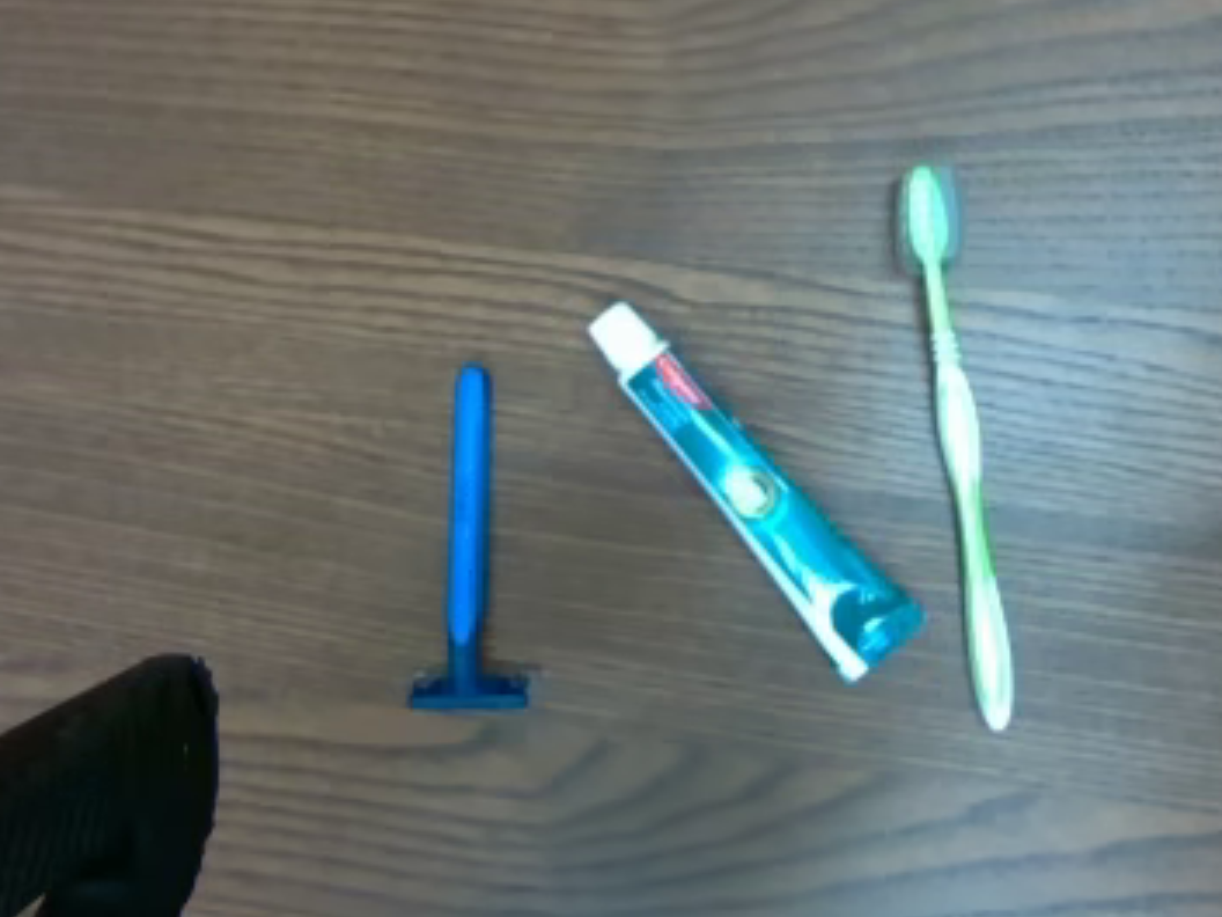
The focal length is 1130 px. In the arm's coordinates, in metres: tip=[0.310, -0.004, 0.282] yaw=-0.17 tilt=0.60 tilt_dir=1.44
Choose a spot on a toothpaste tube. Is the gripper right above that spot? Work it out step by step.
Toothpaste tube: at (855, 609)
Going straight down, the gripper lands at: (798, 541)
Error right in the image ≈ 0.018 m
Error up in the image ≈ -0.022 m
Image right, in the arm's axes = (cos(yaw), sin(yaw)) = (cos(-0.17), sin(-0.17)) = (0.986, -0.169)
Image up, in the arm's axes = (-sin(yaw), cos(yaw)) = (0.169, 0.986)
Move = error right × image right + error up × image up = 0.018 × (0.986, -0.169) + (-0.022) × (0.169, 0.986) = (0.014, -0.025) m
Target = tip + move = (0.310, -0.004) + (0.014, -0.025) = (0.324, -0.029) m
Length of the move = √(0.014² + (-0.025)²) = 0.029 m
Lined up (within 0.02 m)? 0.029 ≥ 0.02, so no
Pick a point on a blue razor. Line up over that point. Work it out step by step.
Blue razor: at (463, 689)
Going straight down, the gripper lands at: (798, 541)
Error right in the image ≈ -0.110 m
Error up in the image ≈ -0.049 m
Image right, in the arm's axes = (cos(yaw), sin(yaw)) = (cos(-0.17), sin(-0.17)) = (0.986, -0.169)
Image up, in the arm's axes = (-sin(yaw), cos(yaw)) = (0.169, 0.986)
Move = error right × image right + error up × image up = -0.110 × (0.986, -0.169) + (-0.049) × (0.169, 0.986) = (-0.117, -0.030) m
Target = tip + move = (0.310, -0.004) + (-0.117, -0.030) = (0.193, -0.034) m
Length of the move = √((-0.117)² + (-0.030)²) = 0.121 m
Already lined up (within 0.02 m)? 0.121 ≥ 0.02, so no
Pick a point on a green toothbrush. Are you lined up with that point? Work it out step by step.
Green toothbrush: at (925, 192)
Going straight down, the gripper lands at: (798, 541)
Error right in the image ≈ 0.041 m
Error up in the image ≈ 0.114 m
Image right, in the arm's axes = (cos(yaw), sin(yaw)) = (cos(-0.17), sin(-0.17)) = (0.986, -0.169)
Image up, in the arm's axes = (-sin(yaw), cos(yaw)) = (0.169, 0.986)
Move = error right × image right + error up × image up = 0.041 × (0.986, -0.169) + 0.114 × (0.169, 0.986) = (0.060, 0.105) m
Target = tip + move = (0.310, -0.004) + (0.060, 0.105) = (0.370, 0.101) m
Length of the move = √(0.060² + 0.105²) = 0.121 m
Lined up (within 0.02 m)? 0.121 ≥ 0.02, so no
